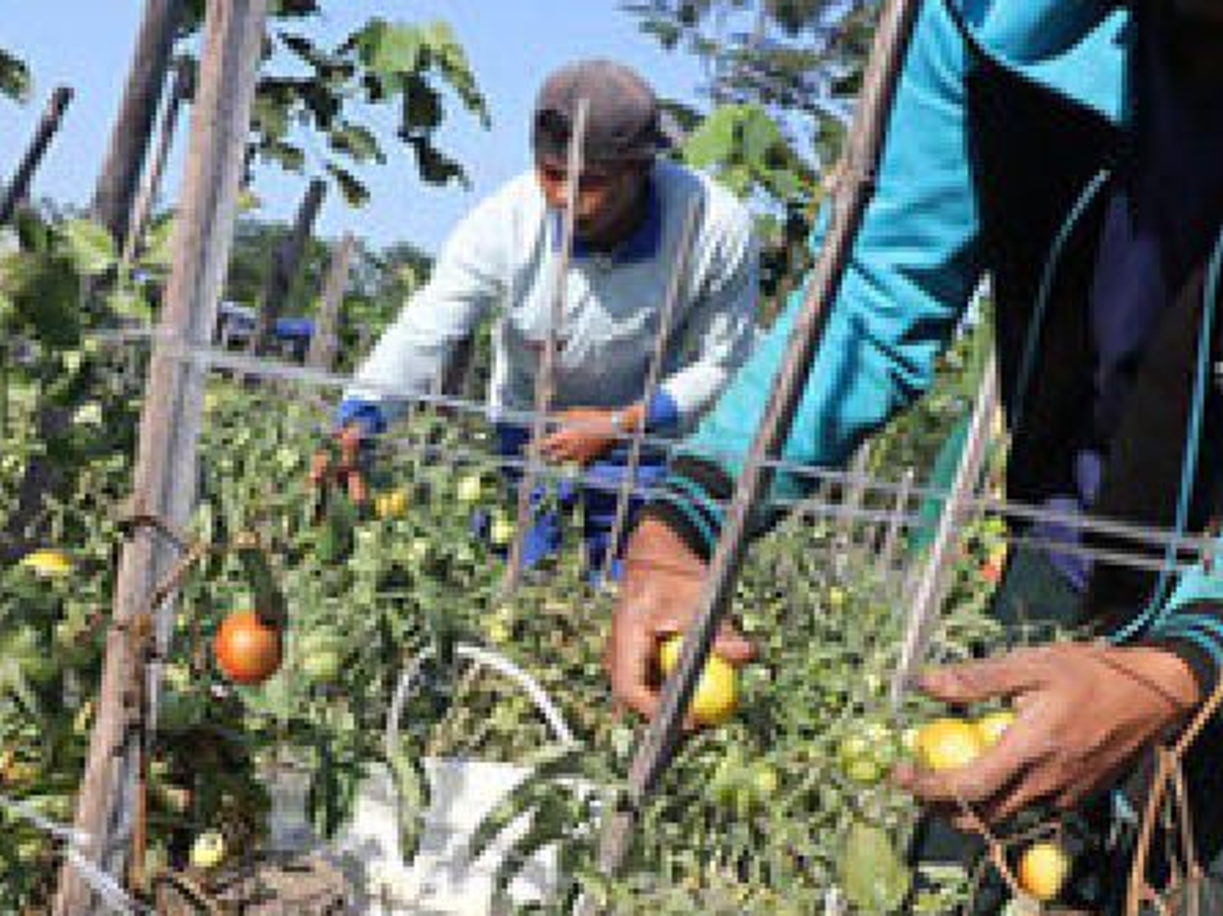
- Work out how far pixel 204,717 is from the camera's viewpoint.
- ~118 centimeters
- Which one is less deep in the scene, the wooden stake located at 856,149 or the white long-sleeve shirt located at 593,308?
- the wooden stake
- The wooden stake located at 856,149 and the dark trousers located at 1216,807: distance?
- ~48 centimeters
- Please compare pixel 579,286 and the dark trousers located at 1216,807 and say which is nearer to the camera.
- the dark trousers located at 1216,807
